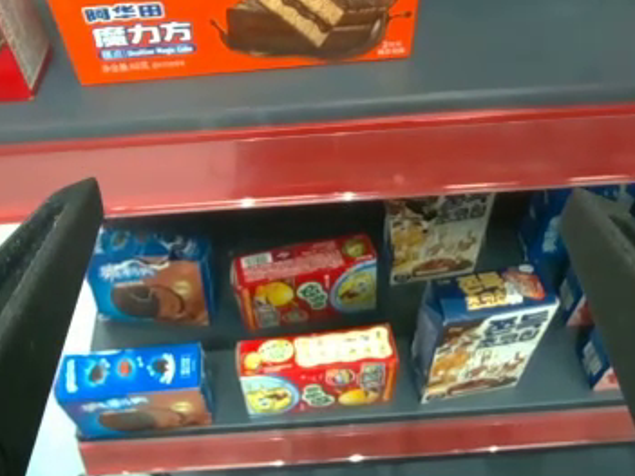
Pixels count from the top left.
Question: Estimate the physical length of the red box located at (303, 283) from the picture.
Answer: ~5.5 inches

